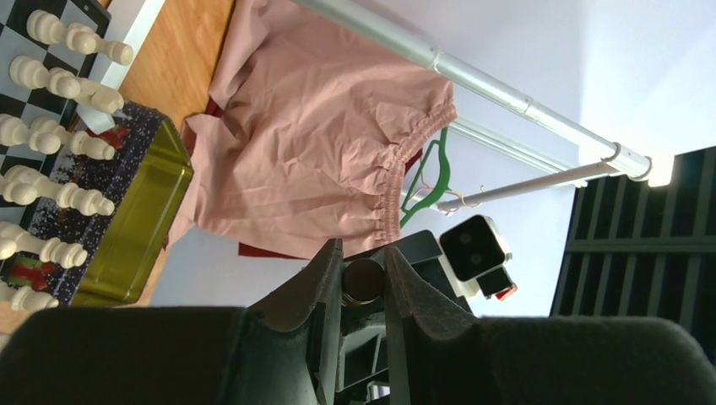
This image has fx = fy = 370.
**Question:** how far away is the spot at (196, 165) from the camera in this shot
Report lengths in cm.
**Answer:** The spot at (196, 165) sits about 54.5 centimeters away.

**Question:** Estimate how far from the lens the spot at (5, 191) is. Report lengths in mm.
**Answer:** I'd estimate 186 millimeters.

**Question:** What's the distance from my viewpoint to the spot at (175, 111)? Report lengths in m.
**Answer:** 0.468 meters.

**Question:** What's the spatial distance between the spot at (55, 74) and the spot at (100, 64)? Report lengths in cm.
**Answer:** Straight line: 7.2 centimeters.

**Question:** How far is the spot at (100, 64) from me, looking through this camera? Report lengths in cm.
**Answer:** Approximately 25.5 centimeters.

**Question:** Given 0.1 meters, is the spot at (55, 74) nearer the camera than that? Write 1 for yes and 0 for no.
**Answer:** 0

